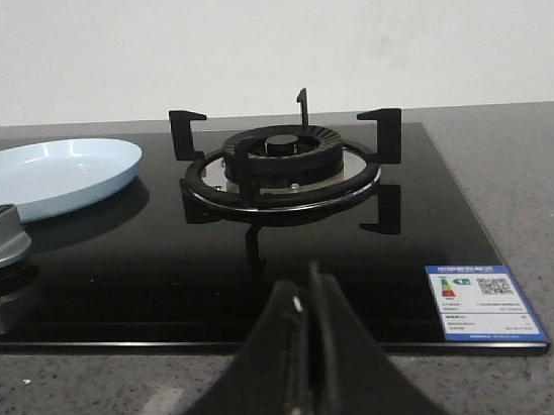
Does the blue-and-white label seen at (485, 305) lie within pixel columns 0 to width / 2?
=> No.
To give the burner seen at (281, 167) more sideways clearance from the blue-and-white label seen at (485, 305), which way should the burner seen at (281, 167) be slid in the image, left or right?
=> Left.
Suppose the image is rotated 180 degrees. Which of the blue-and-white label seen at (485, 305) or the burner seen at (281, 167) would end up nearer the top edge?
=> The blue-and-white label.
